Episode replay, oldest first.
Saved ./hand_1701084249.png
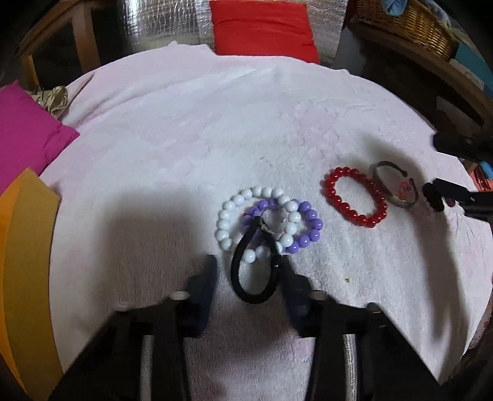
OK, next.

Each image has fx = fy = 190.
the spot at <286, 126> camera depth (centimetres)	20.6
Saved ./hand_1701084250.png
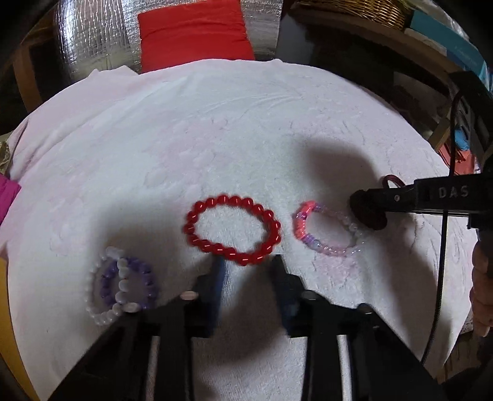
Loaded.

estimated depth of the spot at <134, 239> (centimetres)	13.2
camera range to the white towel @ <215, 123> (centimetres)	20.9
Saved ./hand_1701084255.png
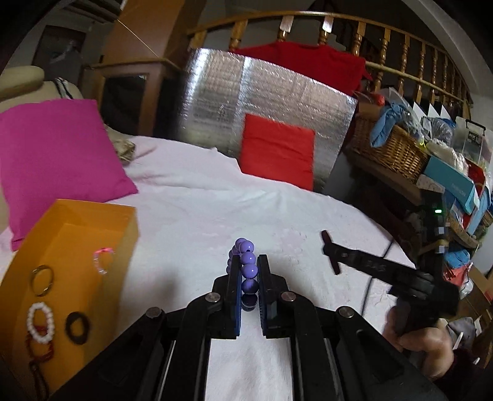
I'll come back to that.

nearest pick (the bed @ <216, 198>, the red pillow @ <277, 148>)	bed
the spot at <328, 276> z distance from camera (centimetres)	35.8
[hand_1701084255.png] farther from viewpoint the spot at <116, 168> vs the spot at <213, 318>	spot at <116, 168>
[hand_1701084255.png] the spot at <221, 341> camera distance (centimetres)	20.4
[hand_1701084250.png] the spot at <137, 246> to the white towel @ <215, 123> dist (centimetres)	16.3
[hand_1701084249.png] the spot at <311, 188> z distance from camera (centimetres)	15.9
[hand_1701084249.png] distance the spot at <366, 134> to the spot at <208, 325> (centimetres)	28.6
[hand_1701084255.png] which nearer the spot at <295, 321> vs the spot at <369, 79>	spot at <295, 321>
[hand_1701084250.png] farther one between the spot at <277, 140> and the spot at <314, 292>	spot at <277, 140>
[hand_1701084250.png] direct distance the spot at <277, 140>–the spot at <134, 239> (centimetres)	17.1
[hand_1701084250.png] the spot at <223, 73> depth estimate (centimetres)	33.6
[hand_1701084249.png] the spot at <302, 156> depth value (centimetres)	17.9
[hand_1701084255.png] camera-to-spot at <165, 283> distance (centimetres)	25.8
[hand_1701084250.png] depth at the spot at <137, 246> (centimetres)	12.9
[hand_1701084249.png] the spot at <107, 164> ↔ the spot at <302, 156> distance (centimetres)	22.0
